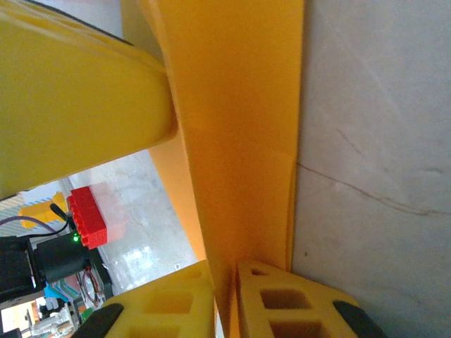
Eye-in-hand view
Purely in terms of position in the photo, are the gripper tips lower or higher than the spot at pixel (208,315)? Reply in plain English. In the photo, the gripper tips appear higher than the spot at pixel (208,315).
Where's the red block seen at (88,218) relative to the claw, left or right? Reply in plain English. Relative to the end effector, the red block seen at (88,218) falls on the left.
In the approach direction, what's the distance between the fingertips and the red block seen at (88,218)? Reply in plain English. Looking down the gripper's axis, the fingertips are behind the red block seen at (88,218) by 17.3 centimeters.
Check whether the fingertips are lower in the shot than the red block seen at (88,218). Yes.
